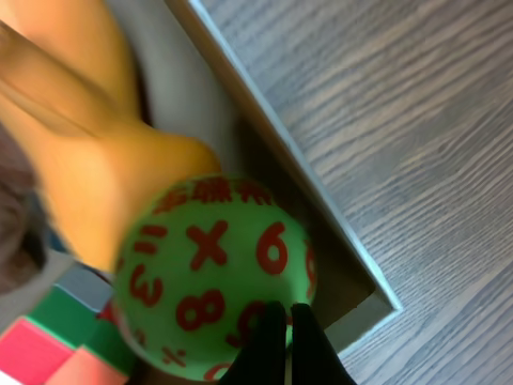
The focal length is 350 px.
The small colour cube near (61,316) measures 0.024m across.
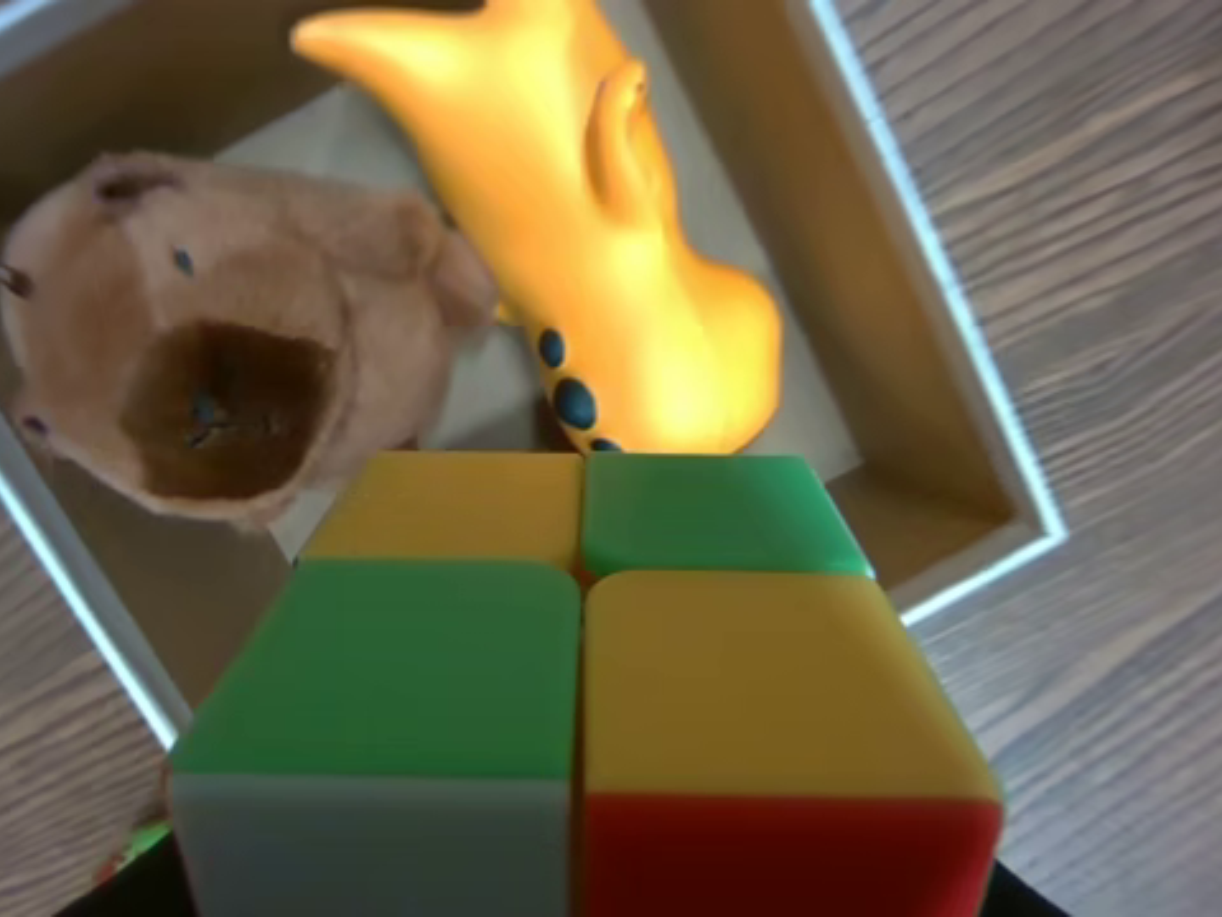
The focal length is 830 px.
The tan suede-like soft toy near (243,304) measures 0.095m across.
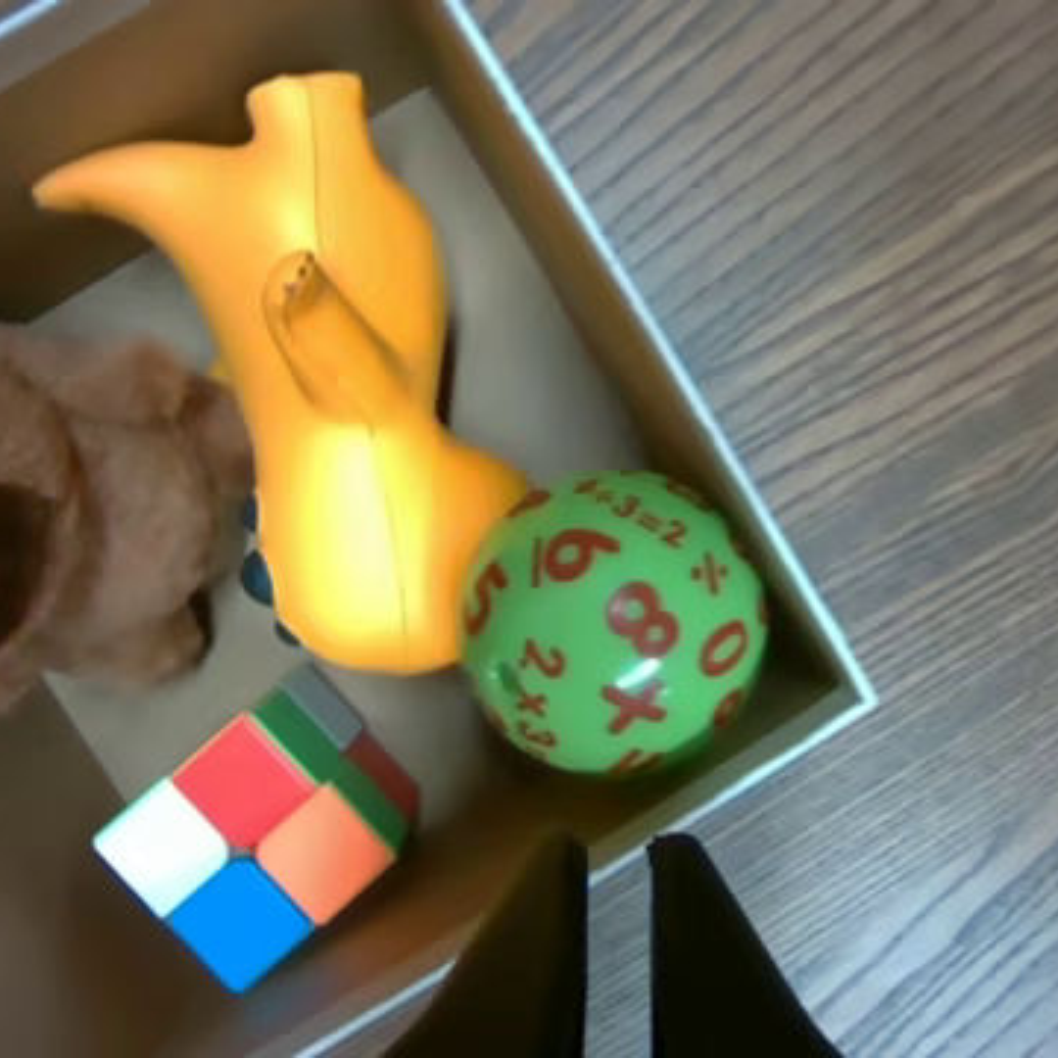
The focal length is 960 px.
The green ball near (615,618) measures 0.059m across.
